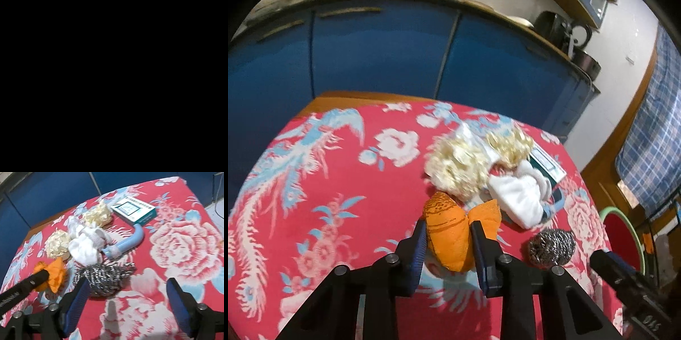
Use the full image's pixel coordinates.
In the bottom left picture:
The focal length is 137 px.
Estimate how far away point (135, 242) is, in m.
0.202
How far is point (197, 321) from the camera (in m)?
0.064
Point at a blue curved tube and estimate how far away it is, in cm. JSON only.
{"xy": [130, 241], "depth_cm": 20.0}
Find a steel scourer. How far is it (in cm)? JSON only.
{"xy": [103, 276], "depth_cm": 15.2}
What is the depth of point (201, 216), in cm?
20.7
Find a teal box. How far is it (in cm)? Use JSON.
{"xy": [134, 210], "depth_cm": 24.1}
